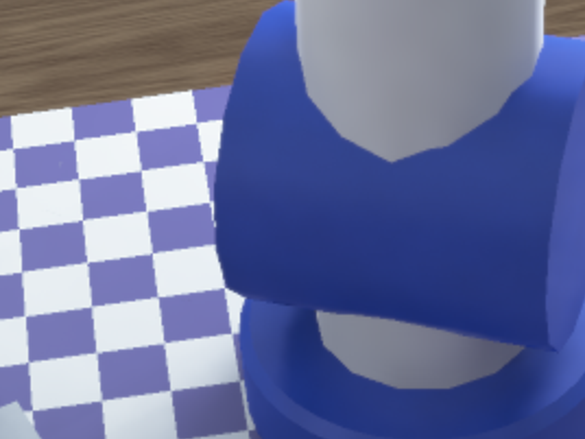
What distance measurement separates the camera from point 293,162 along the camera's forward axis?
2.401 ft

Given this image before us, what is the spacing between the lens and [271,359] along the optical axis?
2.616ft

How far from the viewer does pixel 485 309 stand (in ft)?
2.404

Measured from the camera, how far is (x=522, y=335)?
0.739m

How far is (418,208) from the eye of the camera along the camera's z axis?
721 mm
